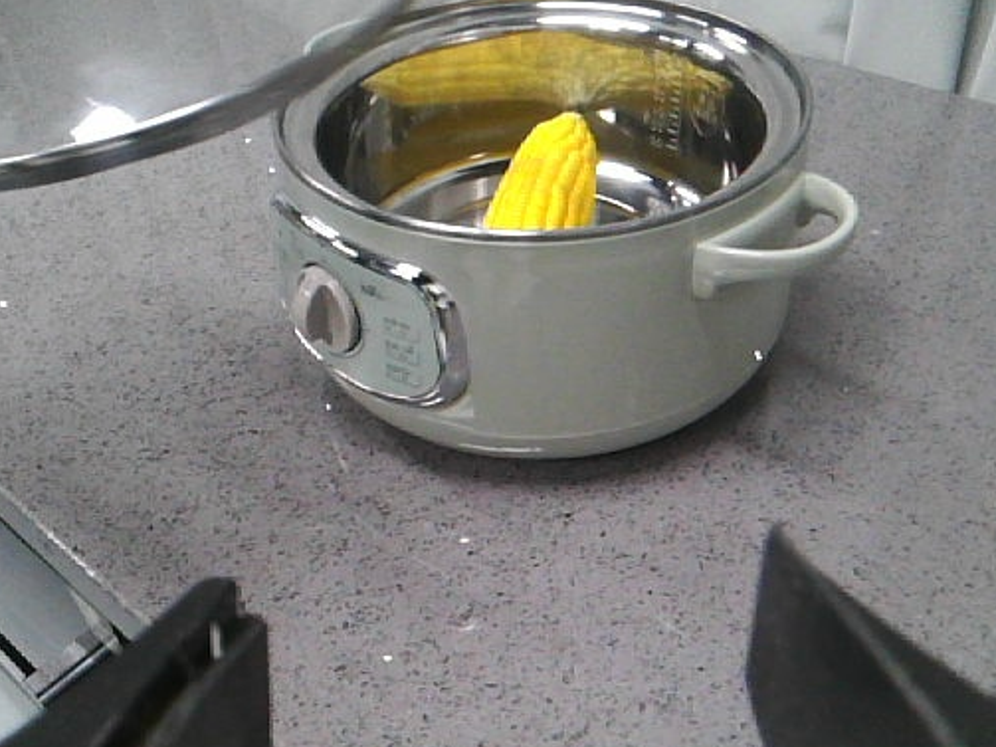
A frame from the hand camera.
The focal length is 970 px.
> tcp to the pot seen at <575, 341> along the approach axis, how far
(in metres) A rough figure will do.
0.26m
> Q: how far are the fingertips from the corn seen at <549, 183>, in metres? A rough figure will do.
0.37m
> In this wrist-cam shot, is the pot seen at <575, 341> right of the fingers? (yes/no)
yes
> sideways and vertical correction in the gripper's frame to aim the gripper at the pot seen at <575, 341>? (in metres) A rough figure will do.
right 0.03m; down 0.05m
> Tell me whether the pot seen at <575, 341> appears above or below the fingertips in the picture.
above
